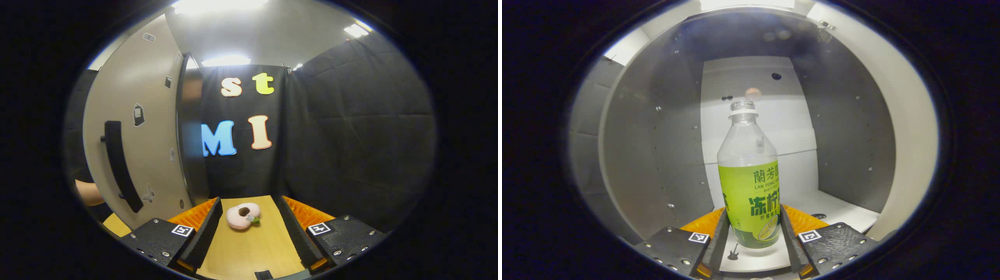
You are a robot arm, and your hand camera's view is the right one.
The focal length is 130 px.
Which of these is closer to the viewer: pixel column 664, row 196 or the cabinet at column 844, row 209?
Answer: Closer: pixel column 664, row 196
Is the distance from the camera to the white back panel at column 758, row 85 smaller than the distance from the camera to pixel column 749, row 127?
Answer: no
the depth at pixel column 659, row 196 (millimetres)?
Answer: That's 113 millimetres.
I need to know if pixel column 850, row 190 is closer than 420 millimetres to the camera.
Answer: yes
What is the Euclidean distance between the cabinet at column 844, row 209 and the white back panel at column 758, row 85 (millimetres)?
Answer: They're about 472 millimetres apart.
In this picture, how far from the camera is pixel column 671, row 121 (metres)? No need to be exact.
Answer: It's roughly 0.18 metres from the lens.
